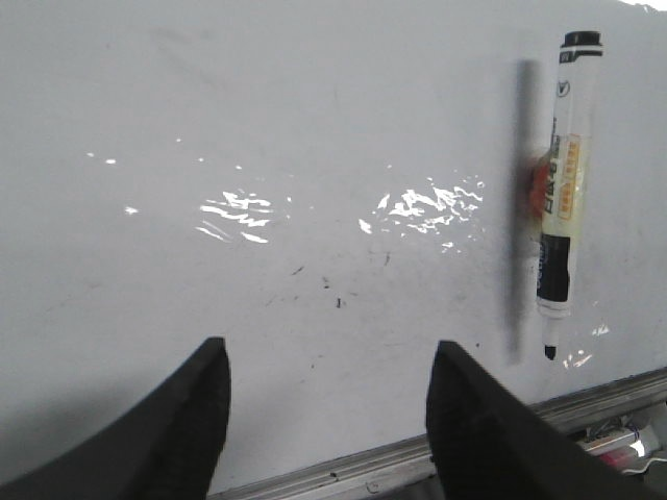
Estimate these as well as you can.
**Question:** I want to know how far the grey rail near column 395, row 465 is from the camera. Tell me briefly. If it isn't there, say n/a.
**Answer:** Looks like 0.219 metres.

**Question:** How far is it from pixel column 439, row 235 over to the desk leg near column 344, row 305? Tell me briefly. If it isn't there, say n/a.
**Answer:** n/a

